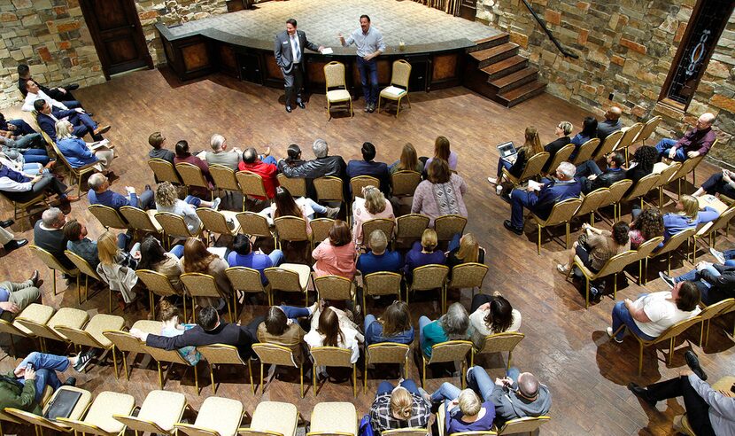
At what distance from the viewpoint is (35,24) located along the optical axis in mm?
9141

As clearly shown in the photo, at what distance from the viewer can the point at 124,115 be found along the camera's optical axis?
9188mm

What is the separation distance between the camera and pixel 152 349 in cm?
447

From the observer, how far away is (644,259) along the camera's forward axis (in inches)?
241

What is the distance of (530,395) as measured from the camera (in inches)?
148

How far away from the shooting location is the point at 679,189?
7.25 meters

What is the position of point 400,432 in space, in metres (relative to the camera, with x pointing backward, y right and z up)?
(-3.67, 0.26, -1.69)

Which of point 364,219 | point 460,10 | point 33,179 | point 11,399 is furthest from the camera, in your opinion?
point 460,10

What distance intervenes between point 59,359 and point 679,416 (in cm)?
620

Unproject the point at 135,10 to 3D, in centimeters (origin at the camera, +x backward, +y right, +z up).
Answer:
(-1002, -502, 448)

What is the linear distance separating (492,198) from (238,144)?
4.48 metres

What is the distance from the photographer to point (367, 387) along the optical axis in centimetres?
486

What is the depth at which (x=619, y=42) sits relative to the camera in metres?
8.60

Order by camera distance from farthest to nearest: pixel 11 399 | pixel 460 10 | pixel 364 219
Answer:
pixel 460 10, pixel 364 219, pixel 11 399

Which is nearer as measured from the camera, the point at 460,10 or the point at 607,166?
the point at 607,166

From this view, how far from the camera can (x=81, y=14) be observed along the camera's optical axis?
951 centimetres

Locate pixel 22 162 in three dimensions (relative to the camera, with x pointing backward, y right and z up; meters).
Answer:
(-7.01, -5.21, 0.84)

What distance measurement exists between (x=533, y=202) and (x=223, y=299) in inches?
164

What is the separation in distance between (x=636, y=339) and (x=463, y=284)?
81.2 inches

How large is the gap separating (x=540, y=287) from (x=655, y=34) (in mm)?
5417

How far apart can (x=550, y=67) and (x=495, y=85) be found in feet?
4.53

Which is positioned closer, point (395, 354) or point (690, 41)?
point (395, 354)
